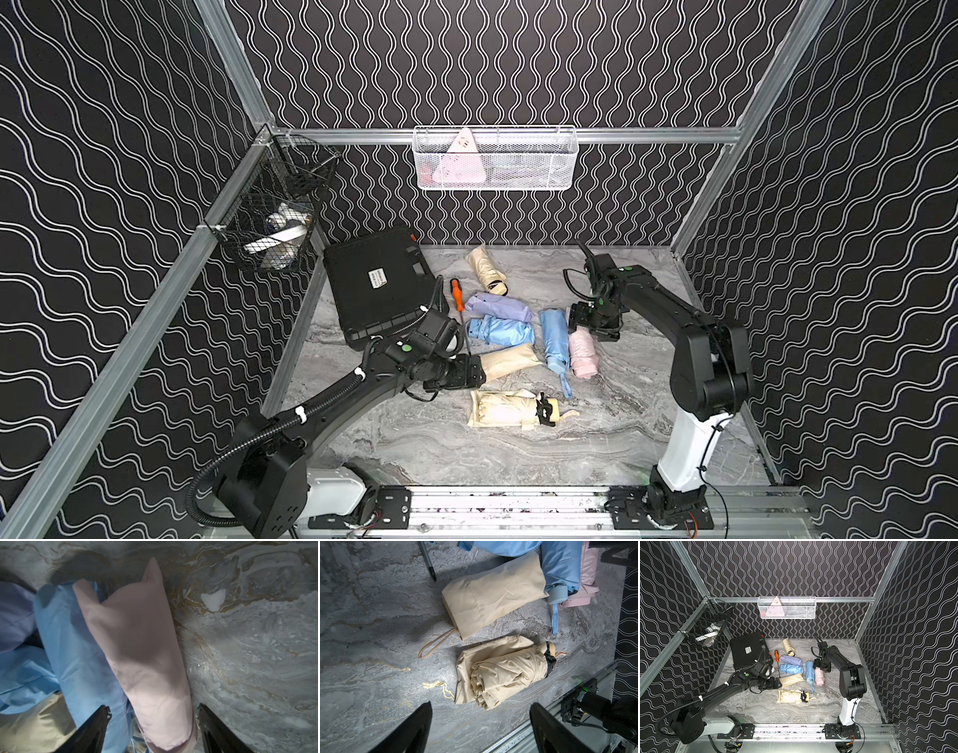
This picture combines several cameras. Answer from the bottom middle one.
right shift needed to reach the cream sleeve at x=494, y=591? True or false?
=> true
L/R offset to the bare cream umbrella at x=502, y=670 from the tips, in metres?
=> right 0.030 metres
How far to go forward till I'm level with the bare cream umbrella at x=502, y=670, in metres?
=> ~0.076 metres
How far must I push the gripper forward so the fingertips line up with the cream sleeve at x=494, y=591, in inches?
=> ~4.1 inches
